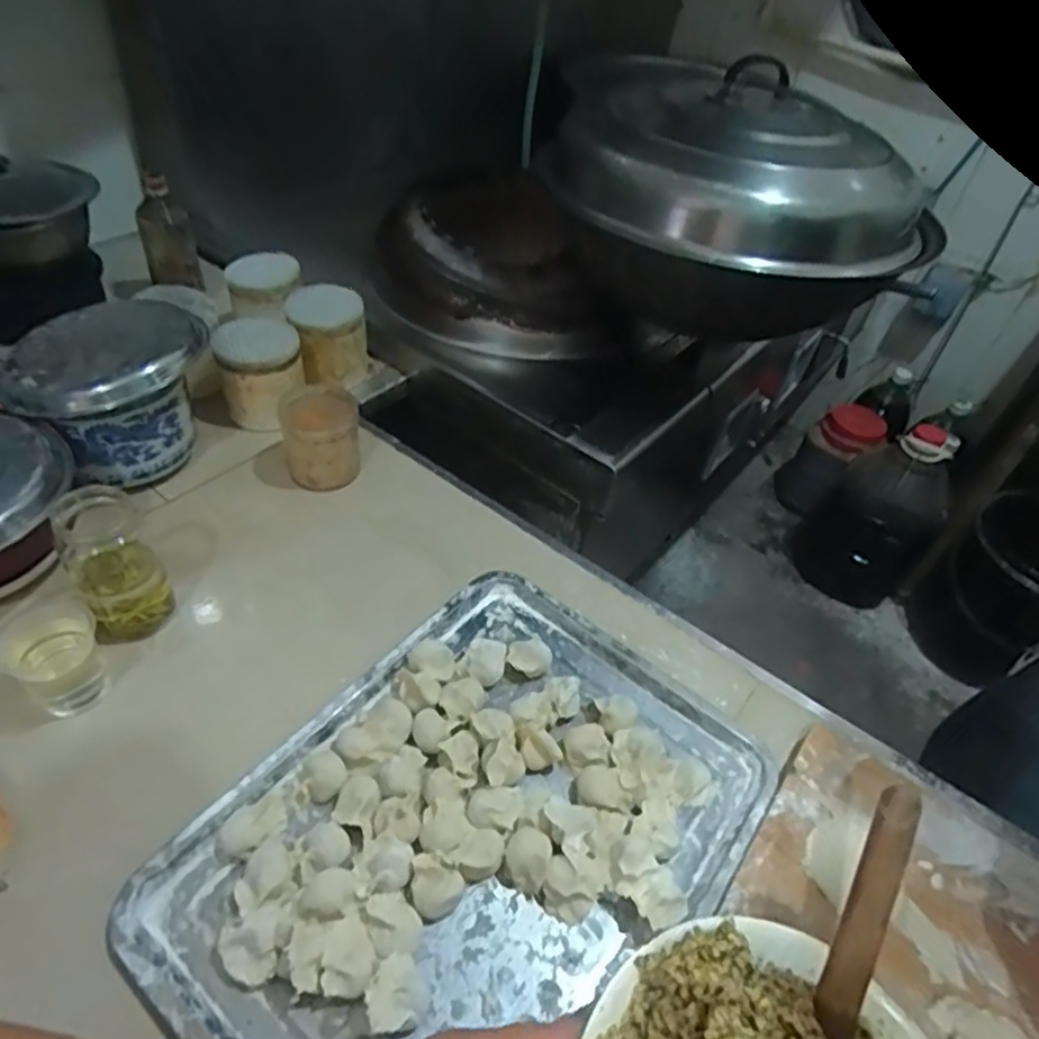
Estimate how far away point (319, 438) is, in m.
0.750
